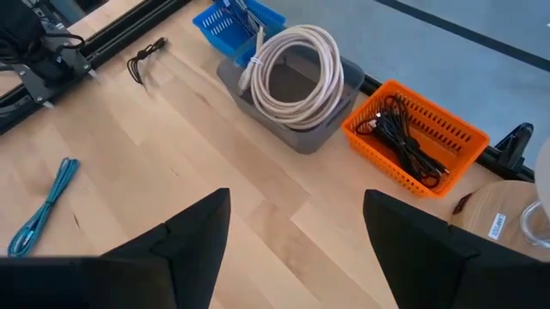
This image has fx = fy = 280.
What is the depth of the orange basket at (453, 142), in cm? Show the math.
Actual size: about 15.3 cm
Edge pixels: (366, 101), (463, 173)
Size in the image = sqrt((463 - 366)^2 + (173 - 101)^2) = 121 px
Distance from the camera = focal length * actual size / size in the image = 280 * 15.3 / 121 = 35.4 cm
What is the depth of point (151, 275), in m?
0.050
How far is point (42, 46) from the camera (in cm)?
52.3
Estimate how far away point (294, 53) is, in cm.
49.5
